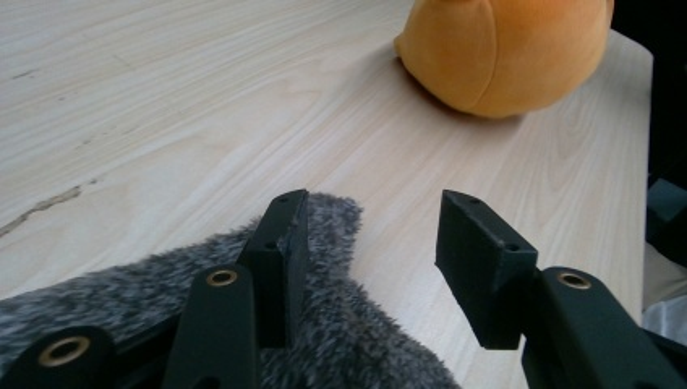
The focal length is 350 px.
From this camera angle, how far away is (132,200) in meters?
0.160

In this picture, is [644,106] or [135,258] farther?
[644,106]

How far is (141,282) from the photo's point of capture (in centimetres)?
11.8

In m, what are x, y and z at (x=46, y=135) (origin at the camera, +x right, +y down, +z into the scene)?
(-0.143, -0.029, 0.168)

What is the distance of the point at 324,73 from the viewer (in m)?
0.253

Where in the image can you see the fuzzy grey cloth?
(341, 341)

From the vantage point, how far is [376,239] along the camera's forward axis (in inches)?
7.16

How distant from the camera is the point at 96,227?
0.149 metres

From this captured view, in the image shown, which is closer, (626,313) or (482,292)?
(626,313)

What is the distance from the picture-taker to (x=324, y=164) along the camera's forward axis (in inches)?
7.98

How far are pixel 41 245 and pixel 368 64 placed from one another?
231 millimetres

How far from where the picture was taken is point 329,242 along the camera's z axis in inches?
5.23

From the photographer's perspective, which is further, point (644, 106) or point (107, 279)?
point (644, 106)

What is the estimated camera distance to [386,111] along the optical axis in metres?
0.246

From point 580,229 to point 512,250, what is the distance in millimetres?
195

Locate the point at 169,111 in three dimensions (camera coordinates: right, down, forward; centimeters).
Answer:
(-9.8, -4.7, 19.7)

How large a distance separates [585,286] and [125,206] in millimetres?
171

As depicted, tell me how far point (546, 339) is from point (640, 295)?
20.1cm
